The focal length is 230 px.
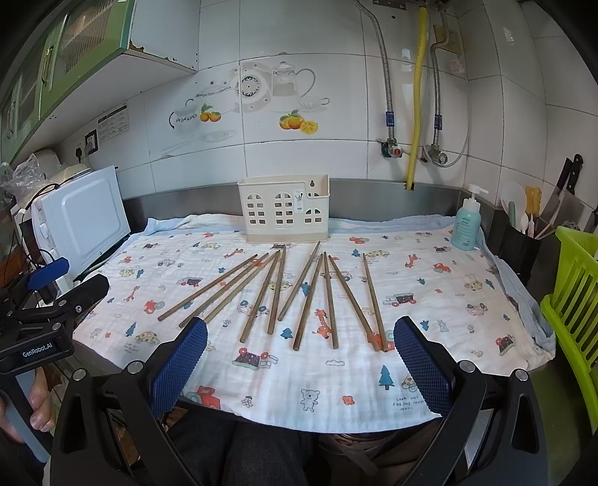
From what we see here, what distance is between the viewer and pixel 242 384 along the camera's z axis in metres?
0.227

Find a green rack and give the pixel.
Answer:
[575,299]

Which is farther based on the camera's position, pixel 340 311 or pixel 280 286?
pixel 280 286

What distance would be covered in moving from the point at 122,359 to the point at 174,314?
0.120 meters

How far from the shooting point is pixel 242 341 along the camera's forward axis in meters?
0.284

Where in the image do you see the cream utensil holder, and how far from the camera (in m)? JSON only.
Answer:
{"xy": [284, 209], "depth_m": 0.483}

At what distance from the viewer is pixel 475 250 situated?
17.76 inches

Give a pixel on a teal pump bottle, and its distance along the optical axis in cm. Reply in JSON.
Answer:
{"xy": [467, 224], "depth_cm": 43.7}

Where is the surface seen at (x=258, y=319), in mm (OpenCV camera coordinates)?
(-57, 94, 322)

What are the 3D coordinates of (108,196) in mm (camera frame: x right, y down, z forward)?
(-580, -176, 507)

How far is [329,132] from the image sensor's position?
537 mm

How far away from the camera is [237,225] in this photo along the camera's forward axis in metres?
0.615

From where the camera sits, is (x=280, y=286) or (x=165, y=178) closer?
(x=280, y=286)

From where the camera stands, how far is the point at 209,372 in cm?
23.9

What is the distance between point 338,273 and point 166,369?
36.2 centimetres

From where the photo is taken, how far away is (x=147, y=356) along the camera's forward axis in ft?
0.819

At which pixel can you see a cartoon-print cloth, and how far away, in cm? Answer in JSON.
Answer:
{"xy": [429, 299], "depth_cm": 32.9}

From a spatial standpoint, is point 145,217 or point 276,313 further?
point 145,217

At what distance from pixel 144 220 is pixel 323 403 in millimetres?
776

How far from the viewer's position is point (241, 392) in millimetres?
218

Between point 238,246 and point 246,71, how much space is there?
469 millimetres
